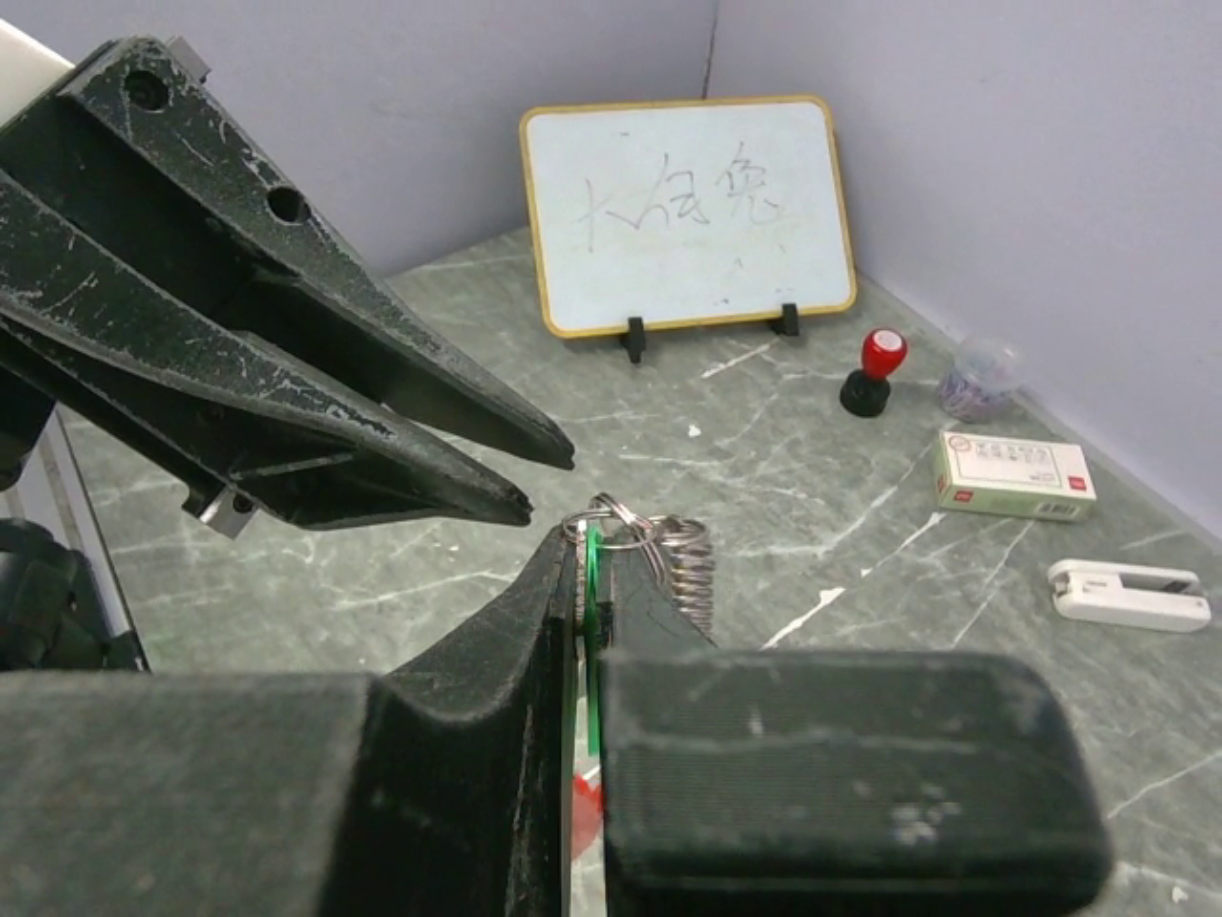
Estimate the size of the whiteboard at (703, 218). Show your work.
Physical size ≈ 30.2 cm
Edge pixels: (531, 242), (844, 200)
Size in the image = √((844 − 531)² + (242 − 200)²) = 316 px
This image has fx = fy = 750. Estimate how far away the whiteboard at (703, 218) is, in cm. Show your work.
Depth = focal length × physical size / size in the image = 750 × 30.2 / 316 = 71.7 cm
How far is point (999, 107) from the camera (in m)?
0.607
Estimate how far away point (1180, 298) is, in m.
0.559
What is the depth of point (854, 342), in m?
0.717
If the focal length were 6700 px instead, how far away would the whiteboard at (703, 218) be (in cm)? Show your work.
Depth = focal length × physical size / size in the image = 6700 × 30.2 / 316 = 640.3 cm
